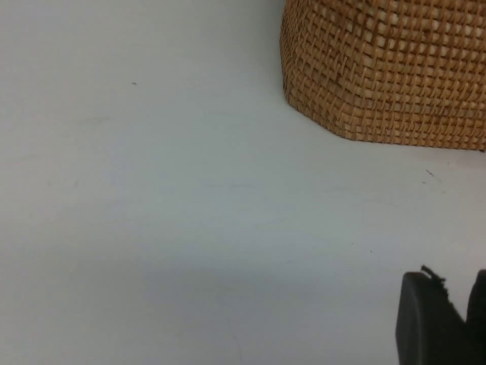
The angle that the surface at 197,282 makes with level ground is 0 degrees.
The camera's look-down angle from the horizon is 45 degrees.
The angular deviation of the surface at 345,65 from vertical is 0 degrees.
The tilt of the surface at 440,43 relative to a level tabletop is 85 degrees.
